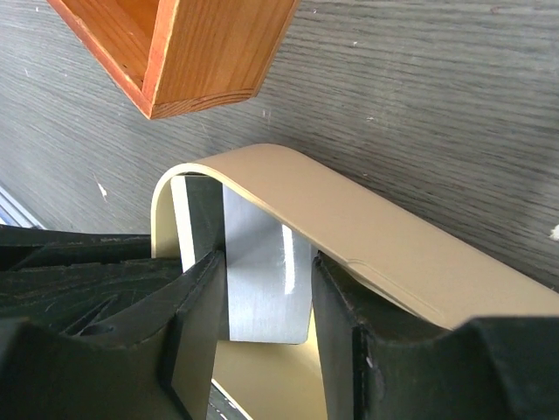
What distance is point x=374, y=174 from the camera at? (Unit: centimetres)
Point x=374, y=174 sits about 12.8 centimetres away.

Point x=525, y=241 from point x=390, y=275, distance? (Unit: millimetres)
45 millimetres or so.

